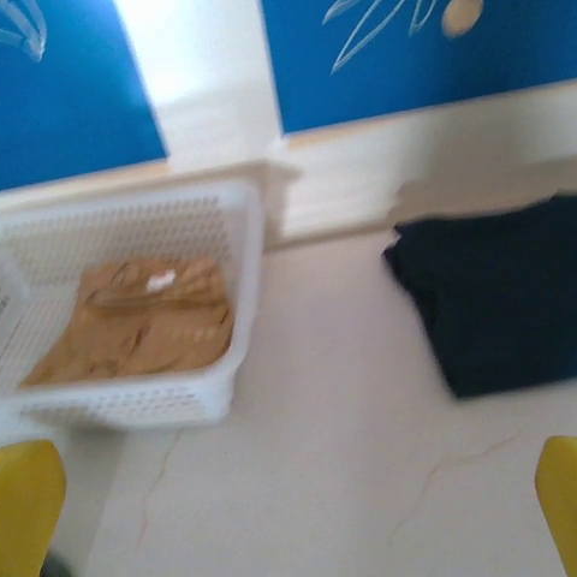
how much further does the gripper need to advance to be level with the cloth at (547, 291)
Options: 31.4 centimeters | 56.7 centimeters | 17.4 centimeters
31.4 centimeters
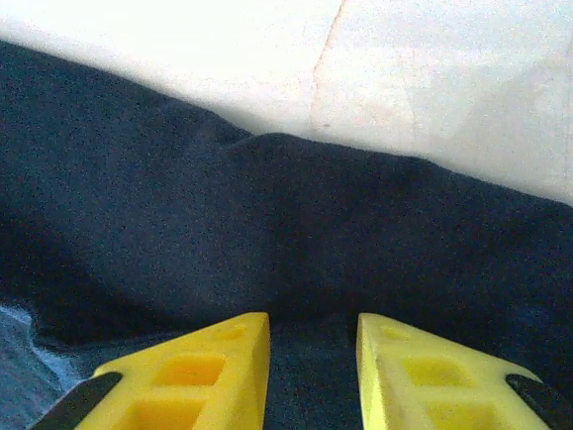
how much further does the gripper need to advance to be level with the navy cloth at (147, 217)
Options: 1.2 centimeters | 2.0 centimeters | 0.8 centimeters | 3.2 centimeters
3.2 centimeters
